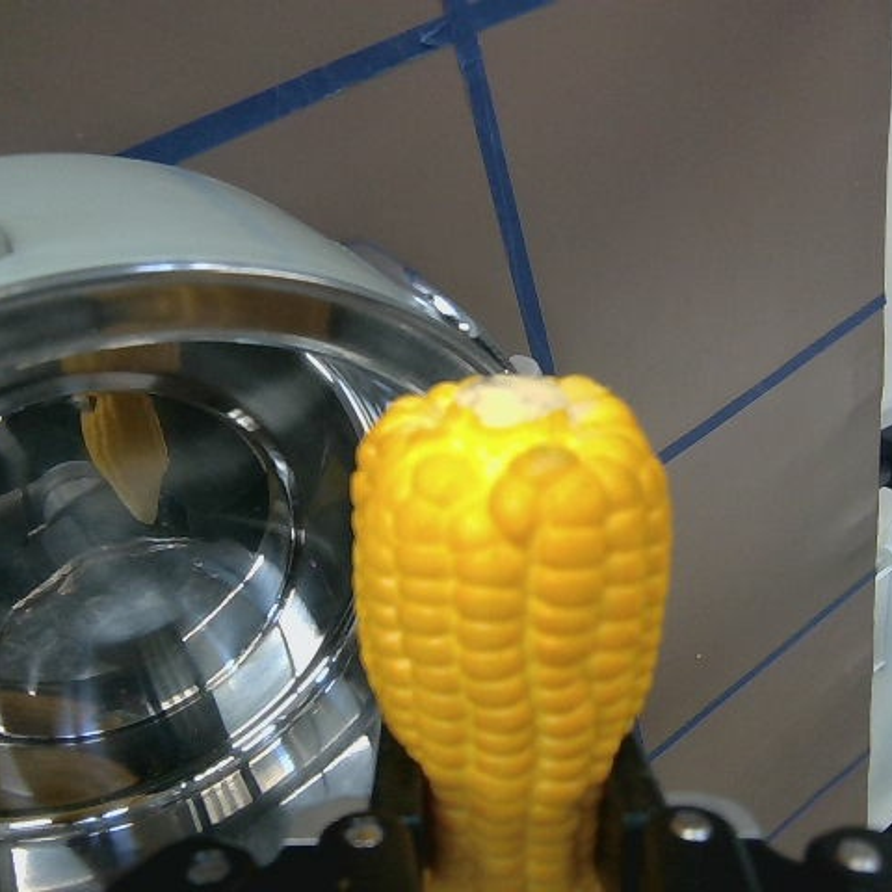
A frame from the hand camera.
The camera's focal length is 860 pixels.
(1) How far is the fingertip position from the corn @ column 511, row 511?
Solution: 74 mm
